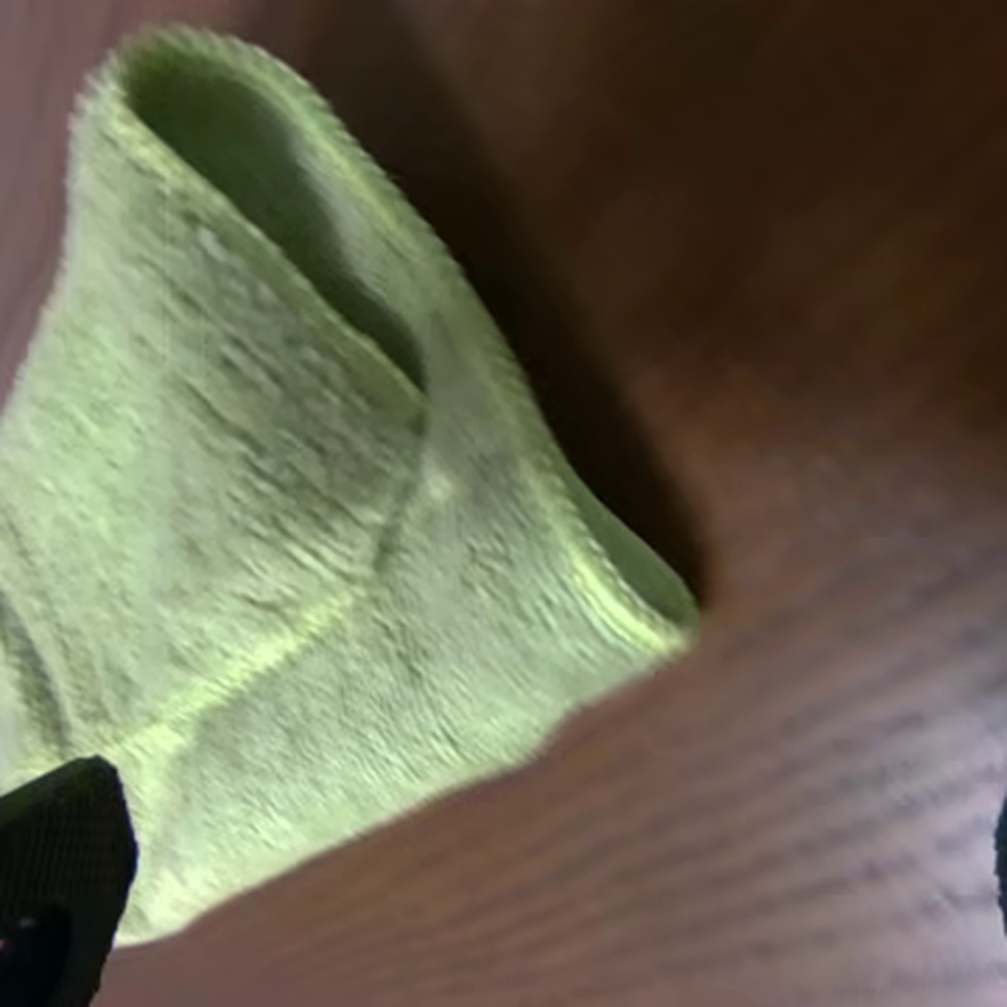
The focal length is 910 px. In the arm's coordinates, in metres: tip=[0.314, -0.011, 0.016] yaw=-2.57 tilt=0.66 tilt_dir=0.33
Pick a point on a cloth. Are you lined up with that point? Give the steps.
Cloth: pixel (289, 588)
Going straight down, the gripper lands at: (693, 718)
Offset right in the picture ≈ -0.059 m
Offset up in the picture ≈ 0.010 m
Picture right, in the arm's axes = (cos(yaw), sin(yaw)) = (cos(-2.57), sin(-2.57)) = (-0.841, -0.541)
Picture up, in the arm's axes = (-sin(yaw), cos(yaw)) = (0.541, -0.841)
Move = offset right × picture right + offset up × picture up = -0.059 × (-0.841, -0.541) + 0.010 × (0.541, -0.841) = (0.055, 0.024) m
Goal = tip + move = (0.314, -0.011) + (0.055, 0.024) = (0.369, 0.013) m
Distance to move = √(0.055² + 0.024²) = 0.060 m
Lined up (within 0.02 m)? 0.060 ≥ 0.02, so no
